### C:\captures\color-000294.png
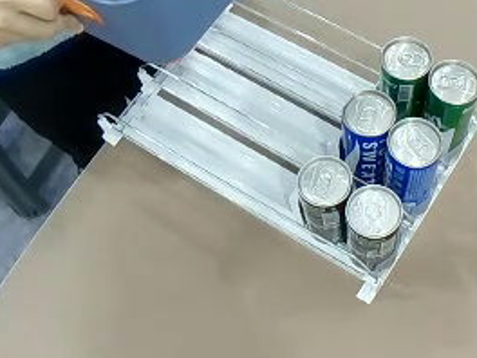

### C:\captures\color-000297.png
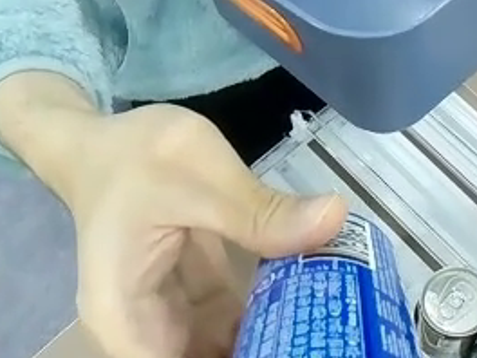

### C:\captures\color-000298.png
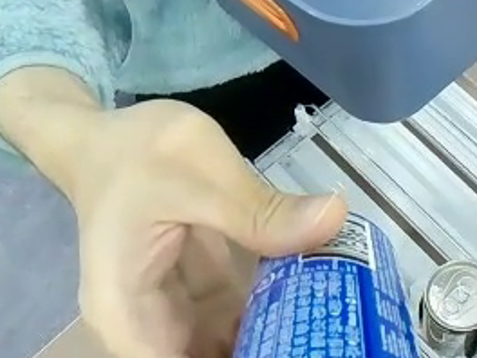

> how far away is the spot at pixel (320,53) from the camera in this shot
324 mm.
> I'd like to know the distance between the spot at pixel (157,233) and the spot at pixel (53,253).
1561 mm.
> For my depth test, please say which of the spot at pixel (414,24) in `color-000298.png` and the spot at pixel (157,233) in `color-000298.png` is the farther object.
The spot at pixel (414,24) in `color-000298.png`.
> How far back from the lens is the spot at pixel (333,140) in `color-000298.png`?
630 mm.
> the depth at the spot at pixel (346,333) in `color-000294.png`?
659 mm.
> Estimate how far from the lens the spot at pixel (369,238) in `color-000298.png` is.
183 mm.
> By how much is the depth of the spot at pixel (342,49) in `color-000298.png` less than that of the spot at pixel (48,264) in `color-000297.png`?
1364 mm.
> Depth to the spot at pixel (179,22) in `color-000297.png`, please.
570 mm.
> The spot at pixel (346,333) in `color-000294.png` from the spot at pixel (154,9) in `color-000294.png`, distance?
378 mm.
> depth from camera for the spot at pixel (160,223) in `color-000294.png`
744 mm.
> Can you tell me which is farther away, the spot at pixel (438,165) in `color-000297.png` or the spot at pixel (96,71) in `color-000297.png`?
The spot at pixel (438,165) in `color-000297.png`.
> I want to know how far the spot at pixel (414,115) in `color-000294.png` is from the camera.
657 mm.
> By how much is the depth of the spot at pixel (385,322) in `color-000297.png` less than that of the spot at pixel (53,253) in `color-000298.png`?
1537 mm.
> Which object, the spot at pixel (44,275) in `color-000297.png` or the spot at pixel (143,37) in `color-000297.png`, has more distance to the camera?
The spot at pixel (44,275) in `color-000297.png`.
